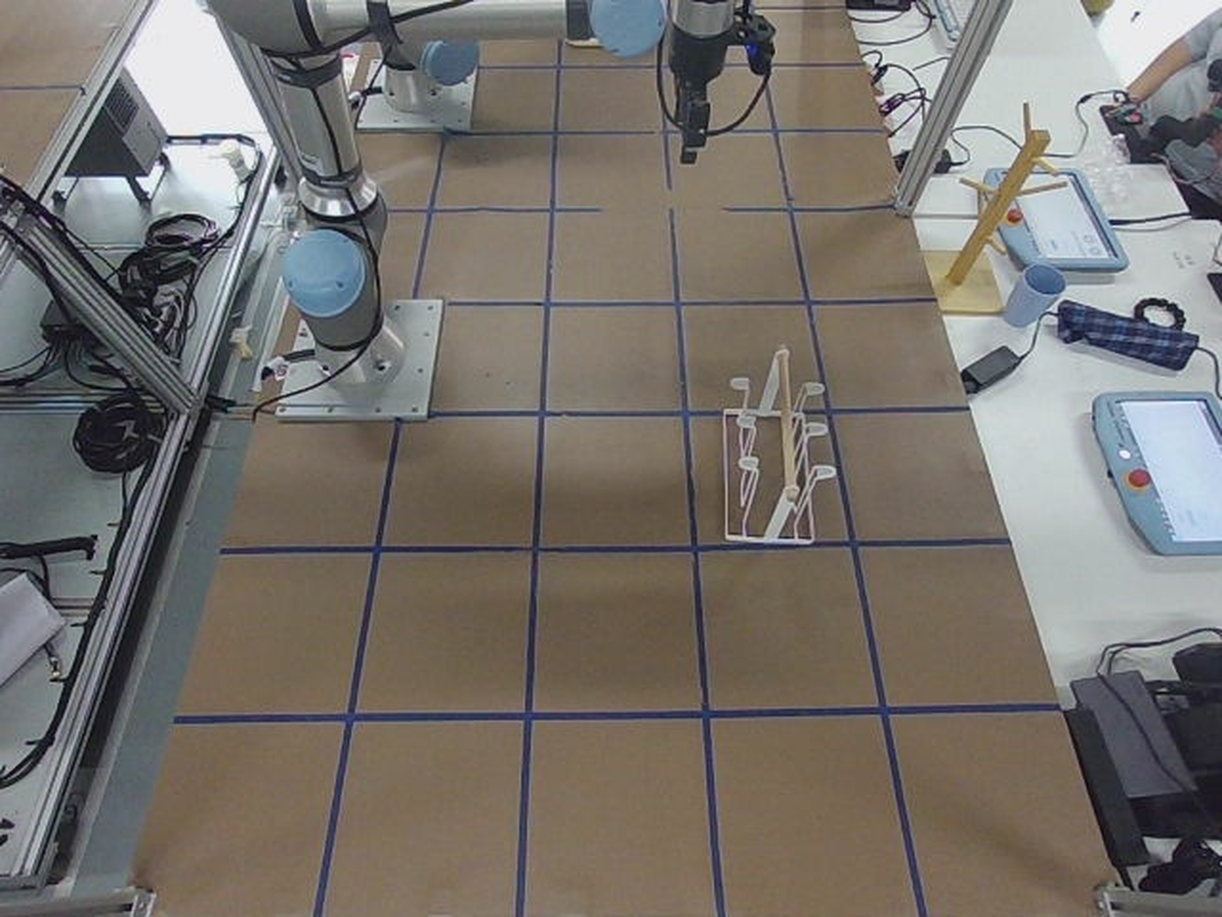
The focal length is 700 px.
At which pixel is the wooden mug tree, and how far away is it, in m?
(965, 279), 1.397 m
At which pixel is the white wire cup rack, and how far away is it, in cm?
(770, 478), 110.9 cm
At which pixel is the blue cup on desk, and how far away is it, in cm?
(1039, 285), 130.6 cm
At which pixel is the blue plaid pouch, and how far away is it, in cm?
(1156, 333), 129.6 cm
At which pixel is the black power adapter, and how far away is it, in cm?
(1001, 360), 129.4 cm
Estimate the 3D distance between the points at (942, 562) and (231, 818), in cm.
102.5
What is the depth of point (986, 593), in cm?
102.1
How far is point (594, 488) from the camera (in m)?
1.11
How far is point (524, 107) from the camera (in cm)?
158.0
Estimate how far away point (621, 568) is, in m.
1.05
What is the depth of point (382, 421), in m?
1.18
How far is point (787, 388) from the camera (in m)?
0.99
